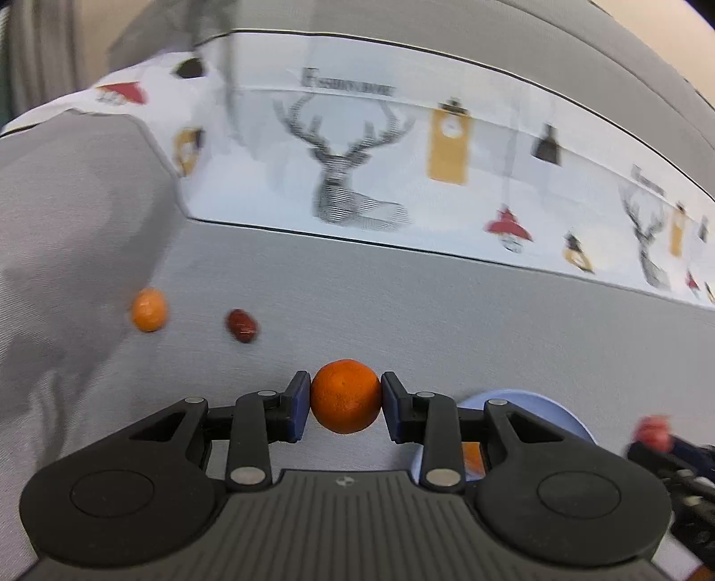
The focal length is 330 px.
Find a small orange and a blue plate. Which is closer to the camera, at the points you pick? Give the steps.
Small orange: pixel (345, 397), depth ~ 13.7 cm
Blue plate: pixel (559, 411), depth ~ 24.1 cm
Depths: 13.7 < 24.1
Closer: small orange
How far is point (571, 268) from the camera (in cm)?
41.6
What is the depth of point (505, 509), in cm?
4.8
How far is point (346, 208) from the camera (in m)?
0.411
